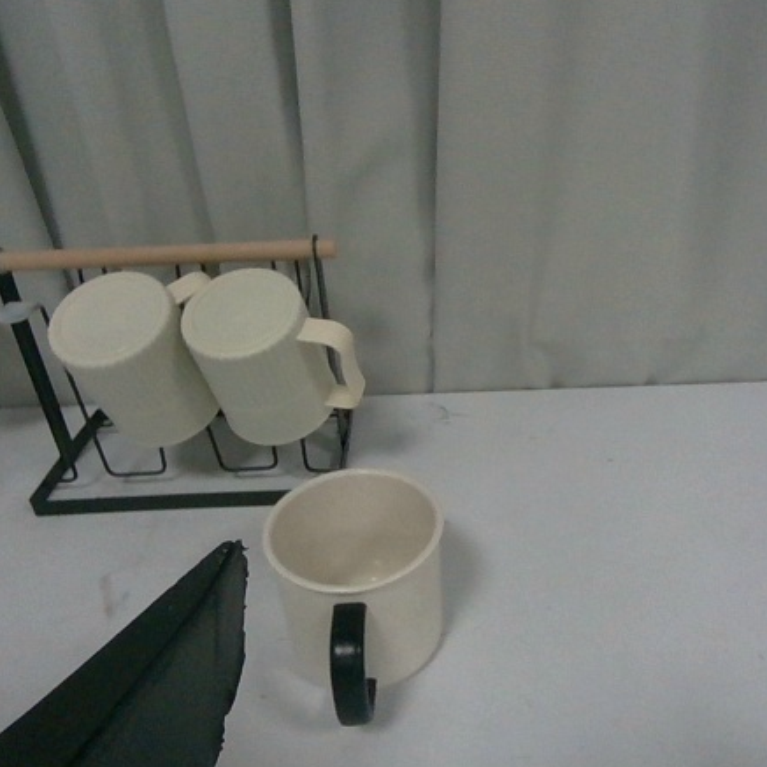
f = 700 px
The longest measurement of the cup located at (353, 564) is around 11.8 centimetres.
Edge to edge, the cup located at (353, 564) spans 8.0 centimetres.
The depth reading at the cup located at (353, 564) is 44.0 centimetres.
